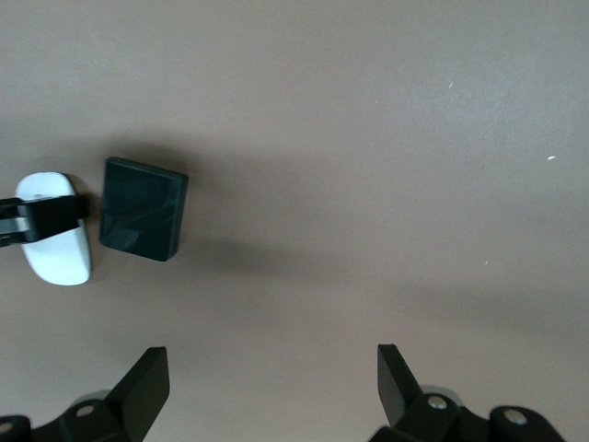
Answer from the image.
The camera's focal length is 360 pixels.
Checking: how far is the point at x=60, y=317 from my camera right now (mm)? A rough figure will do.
~380 mm

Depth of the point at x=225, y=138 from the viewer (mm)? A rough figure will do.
~311 mm

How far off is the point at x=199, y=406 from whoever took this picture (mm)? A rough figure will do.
~384 mm

